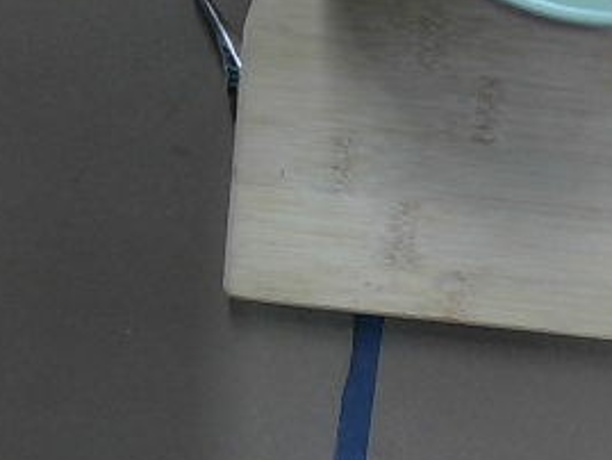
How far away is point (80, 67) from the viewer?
12.78 inches

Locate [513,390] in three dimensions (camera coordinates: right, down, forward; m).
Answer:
(0.064, 0.050, 0.319)

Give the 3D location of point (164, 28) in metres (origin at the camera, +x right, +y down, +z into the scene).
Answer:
(-0.041, -0.059, 0.321)

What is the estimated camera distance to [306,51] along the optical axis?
30.6 centimetres

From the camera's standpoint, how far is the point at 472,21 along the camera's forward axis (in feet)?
0.99

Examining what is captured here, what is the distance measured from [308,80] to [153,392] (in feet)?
0.35

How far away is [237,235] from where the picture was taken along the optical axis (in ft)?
1.02

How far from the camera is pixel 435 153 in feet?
1.00

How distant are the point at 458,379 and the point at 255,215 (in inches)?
3.14

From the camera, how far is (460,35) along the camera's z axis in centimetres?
30.1

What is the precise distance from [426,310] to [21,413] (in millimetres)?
130

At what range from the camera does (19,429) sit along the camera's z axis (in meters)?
0.34

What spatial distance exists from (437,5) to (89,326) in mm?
143

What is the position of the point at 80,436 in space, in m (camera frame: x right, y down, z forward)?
(-0.069, 0.064, 0.334)

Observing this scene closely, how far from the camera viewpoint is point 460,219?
1.004 feet

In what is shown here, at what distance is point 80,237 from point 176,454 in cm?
7.3

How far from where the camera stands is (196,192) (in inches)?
12.76
